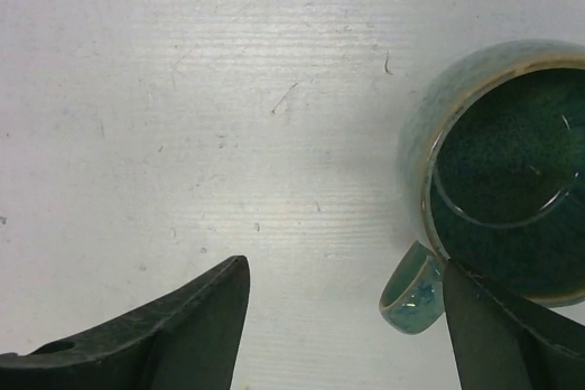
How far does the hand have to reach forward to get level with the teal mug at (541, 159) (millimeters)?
82 millimeters
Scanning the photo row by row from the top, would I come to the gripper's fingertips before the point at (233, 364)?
yes
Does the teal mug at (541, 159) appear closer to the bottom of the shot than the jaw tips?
no
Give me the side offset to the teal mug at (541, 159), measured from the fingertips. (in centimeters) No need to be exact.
right: 10 centimeters
